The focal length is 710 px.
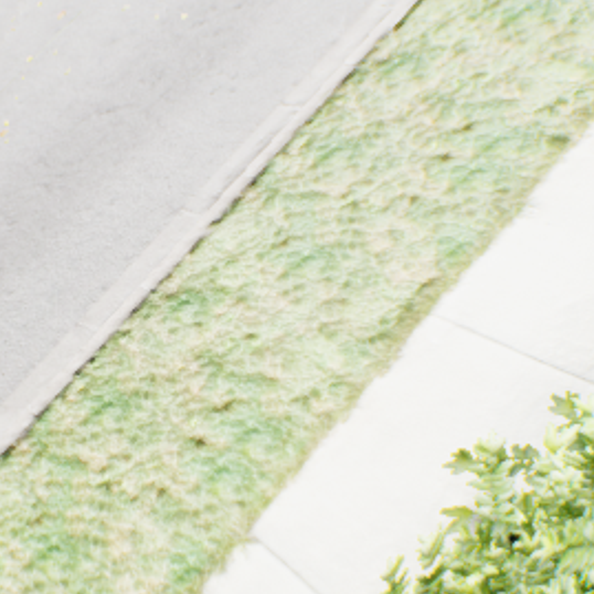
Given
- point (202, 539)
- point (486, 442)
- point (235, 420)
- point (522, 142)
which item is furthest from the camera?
point (522, 142)

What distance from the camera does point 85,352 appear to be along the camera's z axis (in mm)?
5335

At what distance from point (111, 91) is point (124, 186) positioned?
1.64 m

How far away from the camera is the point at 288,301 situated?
507 centimetres

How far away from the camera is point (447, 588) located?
3022 mm

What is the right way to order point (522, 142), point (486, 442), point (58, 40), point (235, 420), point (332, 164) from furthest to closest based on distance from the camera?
point (58, 40) > point (332, 164) > point (522, 142) > point (235, 420) > point (486, 442)

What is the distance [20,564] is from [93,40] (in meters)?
6.39

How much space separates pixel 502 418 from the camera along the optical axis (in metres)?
4.20

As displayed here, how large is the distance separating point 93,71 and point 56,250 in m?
2.73

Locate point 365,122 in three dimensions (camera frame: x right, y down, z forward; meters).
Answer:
(0.48, -1.37, 5.91)

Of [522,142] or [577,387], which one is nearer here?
[577,387]

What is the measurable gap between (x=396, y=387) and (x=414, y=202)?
1.46 meters

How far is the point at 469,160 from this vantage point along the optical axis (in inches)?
211

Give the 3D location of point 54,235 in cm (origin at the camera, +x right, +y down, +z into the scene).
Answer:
(-234, -60, 648)

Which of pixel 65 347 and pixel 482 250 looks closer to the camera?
pixel 482 250

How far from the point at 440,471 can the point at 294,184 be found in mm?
2586

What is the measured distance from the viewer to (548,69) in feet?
18.6

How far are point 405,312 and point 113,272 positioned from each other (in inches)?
100

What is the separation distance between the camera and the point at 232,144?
645cm

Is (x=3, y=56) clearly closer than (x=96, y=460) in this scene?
No

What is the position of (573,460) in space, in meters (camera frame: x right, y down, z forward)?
(1.14, 0.71, 3.39)

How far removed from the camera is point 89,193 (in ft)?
21.9

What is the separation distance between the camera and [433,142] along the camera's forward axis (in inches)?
219
